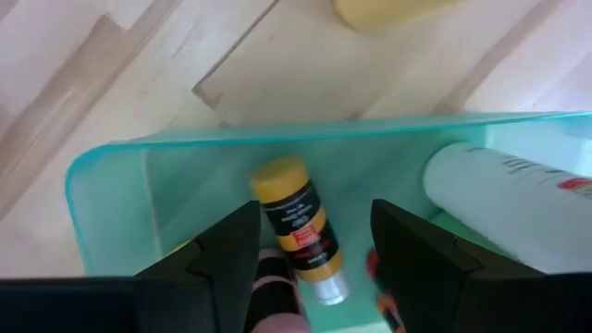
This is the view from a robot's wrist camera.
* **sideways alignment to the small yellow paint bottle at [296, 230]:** Left 0.4 inches.
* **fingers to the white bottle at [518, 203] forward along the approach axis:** 1.2 inches.
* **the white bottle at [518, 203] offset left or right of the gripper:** Right 3.8 inches.
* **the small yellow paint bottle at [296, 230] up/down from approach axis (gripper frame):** Down 1.6 inches.
